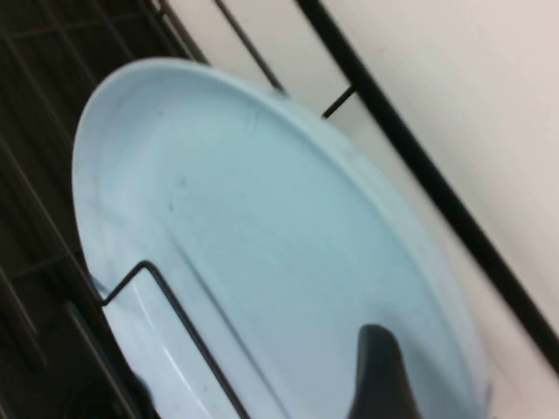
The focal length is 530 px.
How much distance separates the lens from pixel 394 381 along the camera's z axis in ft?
0.291

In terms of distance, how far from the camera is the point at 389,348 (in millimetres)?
101

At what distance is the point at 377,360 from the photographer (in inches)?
3.76

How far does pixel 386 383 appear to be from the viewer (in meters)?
0.088
